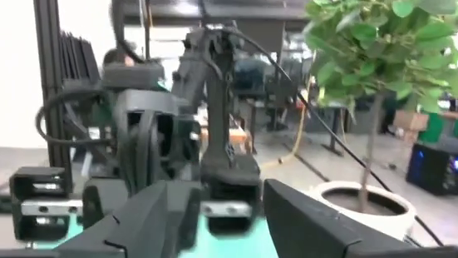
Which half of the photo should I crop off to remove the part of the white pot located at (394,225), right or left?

Right.

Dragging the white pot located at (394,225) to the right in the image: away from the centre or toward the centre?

Away from the centre.

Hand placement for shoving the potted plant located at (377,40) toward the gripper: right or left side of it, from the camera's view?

Right.

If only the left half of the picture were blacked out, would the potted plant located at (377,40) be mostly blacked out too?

No.

